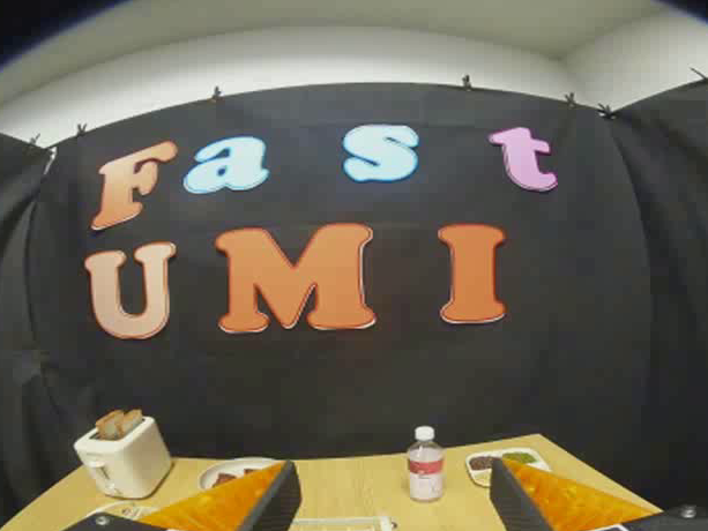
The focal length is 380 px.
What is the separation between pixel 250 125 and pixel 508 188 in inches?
26.74

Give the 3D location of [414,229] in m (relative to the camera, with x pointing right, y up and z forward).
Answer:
(0.136, 0.099, 0.866)

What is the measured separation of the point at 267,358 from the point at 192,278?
0.932ft

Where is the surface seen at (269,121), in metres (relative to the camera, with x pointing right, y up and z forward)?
(-0.219, 0.437, 0.906)

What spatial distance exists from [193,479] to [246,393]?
0.878ft

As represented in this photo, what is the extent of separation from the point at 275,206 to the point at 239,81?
0.519m

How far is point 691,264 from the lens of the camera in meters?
0.695

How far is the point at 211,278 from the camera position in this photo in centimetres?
84.9

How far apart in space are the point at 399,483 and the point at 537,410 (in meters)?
0.428

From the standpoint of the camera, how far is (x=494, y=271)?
2.808 ft

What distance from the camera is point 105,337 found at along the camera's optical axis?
2.724ft

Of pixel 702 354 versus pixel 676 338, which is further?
pixel 676 338

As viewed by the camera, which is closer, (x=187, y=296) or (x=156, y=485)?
(x=156, y=485)

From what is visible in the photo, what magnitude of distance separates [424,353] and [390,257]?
0.262 meters

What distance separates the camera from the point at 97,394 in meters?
0.807

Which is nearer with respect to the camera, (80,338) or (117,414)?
(117,414)

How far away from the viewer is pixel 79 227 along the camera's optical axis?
2.835 ft

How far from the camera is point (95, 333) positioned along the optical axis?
0.832m

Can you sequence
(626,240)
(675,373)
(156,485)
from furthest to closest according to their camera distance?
(626,240)
(675,373)
(156,485)

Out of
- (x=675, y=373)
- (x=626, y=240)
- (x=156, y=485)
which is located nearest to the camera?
(x=156, y=485)

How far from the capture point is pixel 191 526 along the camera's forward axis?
75 millimetres

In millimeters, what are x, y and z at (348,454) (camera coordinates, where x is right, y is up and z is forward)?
(-20, -504, 785)

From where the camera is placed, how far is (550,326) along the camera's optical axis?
83.9cm
